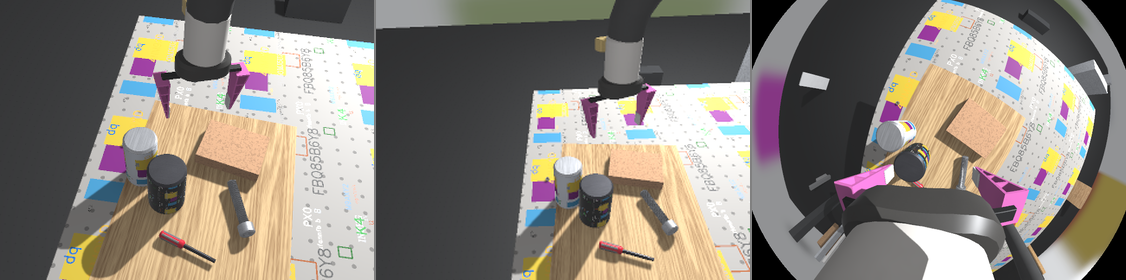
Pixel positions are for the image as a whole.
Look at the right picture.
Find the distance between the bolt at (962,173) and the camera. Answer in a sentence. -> Seen from the camera, the bolt at (962,173) lies at a depth of 0.348 meters.
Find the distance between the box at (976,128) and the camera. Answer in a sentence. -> Seen from the camera, the box at (976,128) lies at a depth of 0.321 meters.
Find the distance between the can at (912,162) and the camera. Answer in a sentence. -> Seen from the camera, the can at (912,162) lies at a depth of 0.258 meters.
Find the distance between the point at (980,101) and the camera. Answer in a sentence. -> Seen from the camera, the point at (980,101) lies at a depth of 0.336 meters.
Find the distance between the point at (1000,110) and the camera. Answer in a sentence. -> Seen from the camera, the point at (1000,110) lies at a depth of 0.338 meters.
